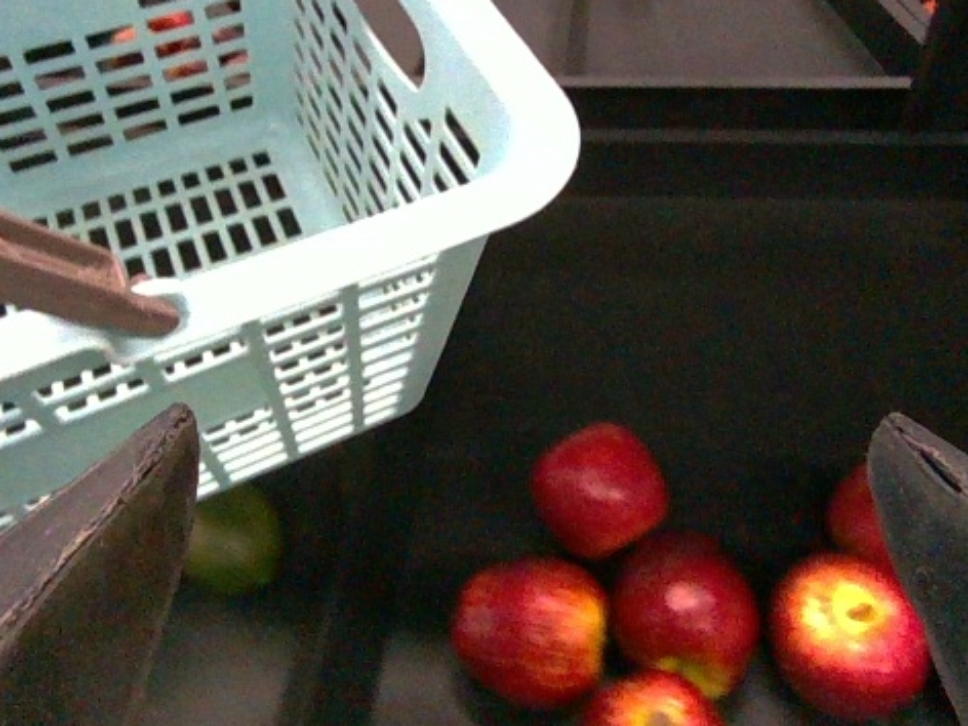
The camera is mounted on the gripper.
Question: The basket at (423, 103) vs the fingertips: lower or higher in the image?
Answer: Higher.

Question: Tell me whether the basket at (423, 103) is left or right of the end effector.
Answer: Left.

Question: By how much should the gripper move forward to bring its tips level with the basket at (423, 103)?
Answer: 20.6 cm.

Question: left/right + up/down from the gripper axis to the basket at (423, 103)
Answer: Left 2.4 cm; down 3.0 cm.

